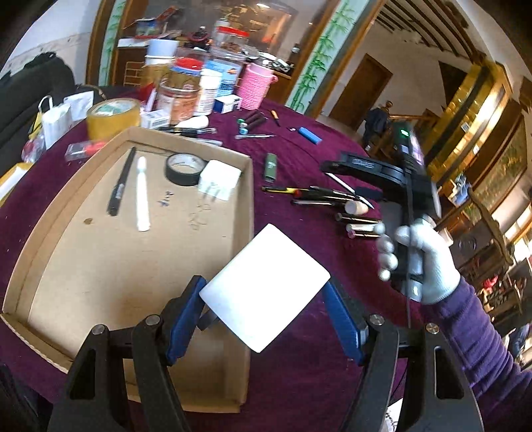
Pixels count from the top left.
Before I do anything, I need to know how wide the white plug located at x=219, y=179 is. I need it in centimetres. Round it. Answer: 5 cm
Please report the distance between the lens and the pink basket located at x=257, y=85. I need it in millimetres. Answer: 474 mm
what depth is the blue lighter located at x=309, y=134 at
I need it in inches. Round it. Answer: 22 in
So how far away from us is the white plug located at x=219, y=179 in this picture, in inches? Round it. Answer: 10 in
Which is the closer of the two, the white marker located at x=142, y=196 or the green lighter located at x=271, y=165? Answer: the white marker
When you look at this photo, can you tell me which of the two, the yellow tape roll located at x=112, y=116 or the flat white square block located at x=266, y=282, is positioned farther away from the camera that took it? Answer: the yellow tape roll
